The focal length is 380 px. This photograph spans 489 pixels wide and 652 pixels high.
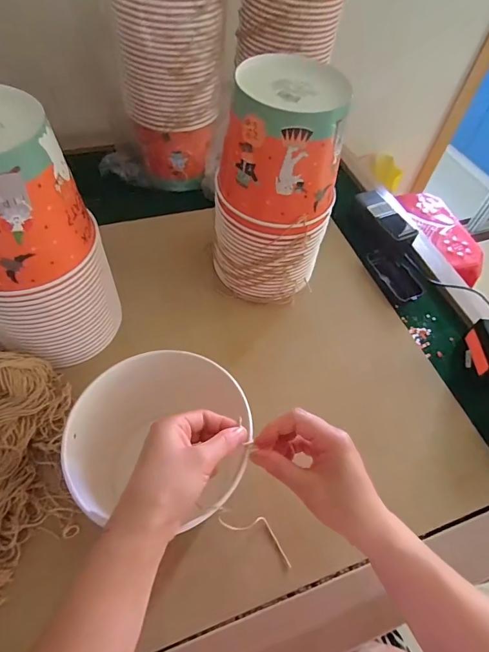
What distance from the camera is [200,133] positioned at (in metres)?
0.661

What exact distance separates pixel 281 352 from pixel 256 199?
232mm

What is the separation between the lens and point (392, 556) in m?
0.296

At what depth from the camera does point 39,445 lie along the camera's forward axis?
0.435 meters

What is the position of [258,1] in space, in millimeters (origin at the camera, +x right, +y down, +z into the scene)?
(21, -490, 575)

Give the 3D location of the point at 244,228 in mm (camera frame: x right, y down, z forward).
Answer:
(0, -129, 501)

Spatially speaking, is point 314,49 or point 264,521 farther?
point 314,49

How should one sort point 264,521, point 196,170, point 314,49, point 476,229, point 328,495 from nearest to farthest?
point 328,495 → point 264,521 → point 314,49 → point 196,170 → point 476,229

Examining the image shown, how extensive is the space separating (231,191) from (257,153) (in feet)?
0.226

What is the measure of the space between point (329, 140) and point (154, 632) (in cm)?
52.4

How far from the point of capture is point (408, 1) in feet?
3.276

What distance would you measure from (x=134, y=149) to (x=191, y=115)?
0.144m

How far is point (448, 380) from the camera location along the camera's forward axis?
56.6 cm

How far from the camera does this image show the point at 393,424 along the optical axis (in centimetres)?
51.0

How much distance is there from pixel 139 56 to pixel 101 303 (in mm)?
359

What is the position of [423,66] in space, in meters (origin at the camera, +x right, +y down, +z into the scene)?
(0.522, -0.755, 1.110)

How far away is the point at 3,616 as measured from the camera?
1.178 feet

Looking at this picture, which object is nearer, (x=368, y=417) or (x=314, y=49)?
(x=368, y=417)

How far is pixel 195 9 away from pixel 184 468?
1.894 ft

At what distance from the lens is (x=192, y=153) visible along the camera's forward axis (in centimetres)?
68.2

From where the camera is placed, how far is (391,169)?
112.9 centimetres

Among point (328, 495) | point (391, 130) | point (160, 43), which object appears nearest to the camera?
point (328, 495)
